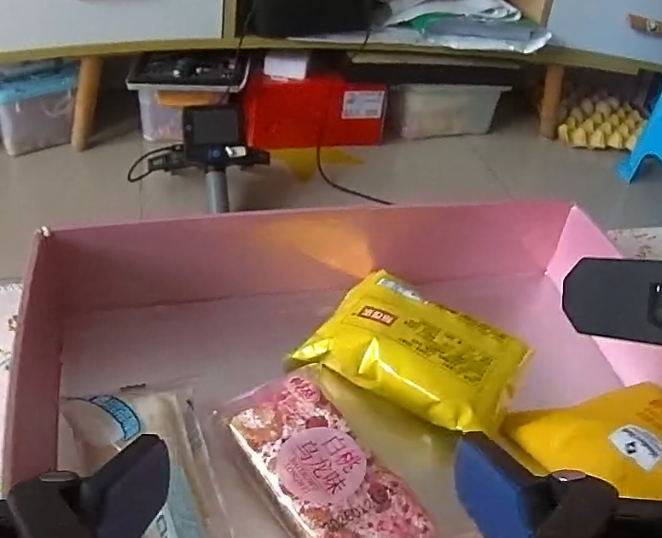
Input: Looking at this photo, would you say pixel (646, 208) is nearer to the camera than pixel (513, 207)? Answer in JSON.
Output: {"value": false}
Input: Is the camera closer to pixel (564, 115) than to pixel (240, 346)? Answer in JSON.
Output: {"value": false}
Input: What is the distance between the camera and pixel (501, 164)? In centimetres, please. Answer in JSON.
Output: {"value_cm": 110.6}
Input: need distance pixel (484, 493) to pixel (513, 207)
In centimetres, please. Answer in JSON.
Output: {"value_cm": 19.8}
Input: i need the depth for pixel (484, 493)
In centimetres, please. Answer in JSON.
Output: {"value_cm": 11.7}
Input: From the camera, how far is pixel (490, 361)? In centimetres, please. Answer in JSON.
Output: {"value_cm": 23.7}
